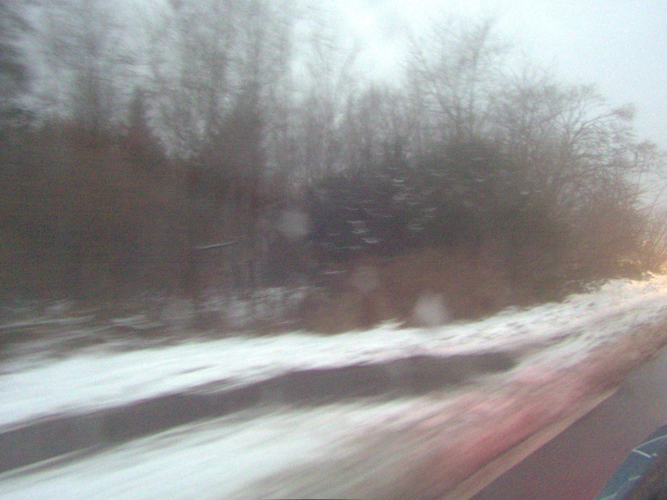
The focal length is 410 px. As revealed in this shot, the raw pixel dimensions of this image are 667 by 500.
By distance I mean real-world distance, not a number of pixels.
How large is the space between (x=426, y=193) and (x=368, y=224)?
1665 millimetres

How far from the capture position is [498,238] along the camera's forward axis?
36.6 ft

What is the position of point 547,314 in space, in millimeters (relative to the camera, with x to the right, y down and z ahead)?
(4338, 1259, 8623)

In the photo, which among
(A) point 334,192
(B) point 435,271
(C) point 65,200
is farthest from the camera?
(A) point 334,192

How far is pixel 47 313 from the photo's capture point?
602 centimetres

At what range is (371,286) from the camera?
7.77m

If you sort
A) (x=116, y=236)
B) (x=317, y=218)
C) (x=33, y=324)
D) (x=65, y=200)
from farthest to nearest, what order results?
1. (x=317, y=218)
2. (x=116, y=236)
3. (x=65, y=200)
4. (x=33, y=324)

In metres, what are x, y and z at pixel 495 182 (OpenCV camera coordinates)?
(4.47, -1.81, 11.66)

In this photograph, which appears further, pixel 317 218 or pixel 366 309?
pixel 317 218

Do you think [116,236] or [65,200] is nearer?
[65,200]

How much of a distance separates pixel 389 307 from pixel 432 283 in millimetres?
1079

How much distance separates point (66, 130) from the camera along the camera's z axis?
7.04 meters

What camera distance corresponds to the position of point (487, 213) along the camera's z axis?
36.2 ft

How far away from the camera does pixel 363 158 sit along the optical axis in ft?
44.5

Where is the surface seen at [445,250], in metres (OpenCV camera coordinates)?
(2.68, 0.01, 10.06)

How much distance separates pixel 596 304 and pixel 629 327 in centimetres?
343

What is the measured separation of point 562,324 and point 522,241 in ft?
13.6

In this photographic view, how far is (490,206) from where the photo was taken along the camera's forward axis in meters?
11.1

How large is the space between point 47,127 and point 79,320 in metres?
3.59

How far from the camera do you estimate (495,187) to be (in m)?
11.5

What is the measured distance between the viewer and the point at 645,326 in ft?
24.0

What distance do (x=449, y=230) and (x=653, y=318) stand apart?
4.71 meters

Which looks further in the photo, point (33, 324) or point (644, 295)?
point (644, 295)
